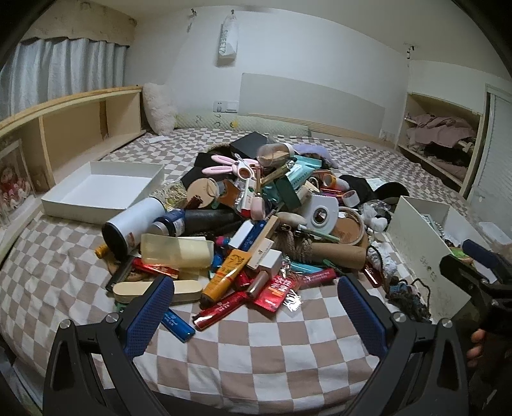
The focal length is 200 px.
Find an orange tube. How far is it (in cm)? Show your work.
Position in the image: (227, 271)
Edge pixels: (215, 273), (231, 284)
Apparent size = √((231 - 215)² + (284 - 273)²) = 19 px
Actual size ≈ 2.8 cm
Distance = focal length × actual size / apparent size = 200 × 2.8 / 19 = 29.5 cm
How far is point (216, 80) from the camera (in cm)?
103.4
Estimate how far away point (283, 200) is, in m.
0.360
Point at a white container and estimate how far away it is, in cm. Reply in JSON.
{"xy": [422, 230], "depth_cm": 29.3}
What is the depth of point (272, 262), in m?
0.280
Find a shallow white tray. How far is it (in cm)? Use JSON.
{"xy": [96, 188], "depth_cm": 43.6}
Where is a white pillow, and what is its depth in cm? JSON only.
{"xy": [158, 108], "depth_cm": 85.5}
